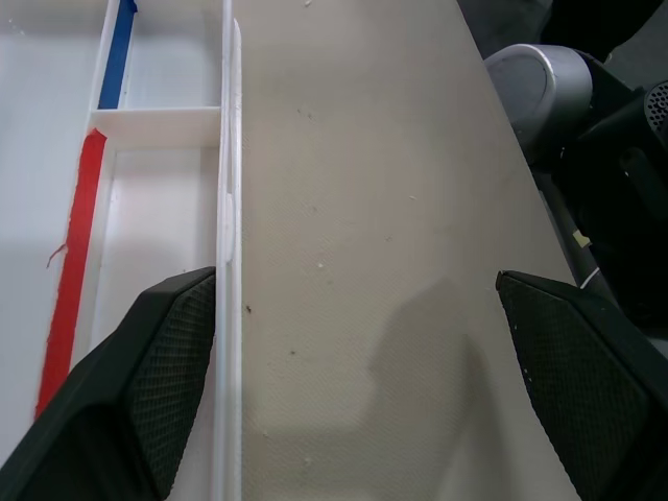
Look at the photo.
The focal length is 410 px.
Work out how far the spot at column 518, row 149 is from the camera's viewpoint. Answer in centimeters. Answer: 14.5 centimetres.
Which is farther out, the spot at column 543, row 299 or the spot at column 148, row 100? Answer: The spot at column 148, row 100.
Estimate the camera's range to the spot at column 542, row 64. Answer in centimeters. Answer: 22.1 centimetres.
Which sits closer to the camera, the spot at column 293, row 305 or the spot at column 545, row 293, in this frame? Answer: The spot at column 545, row 293.
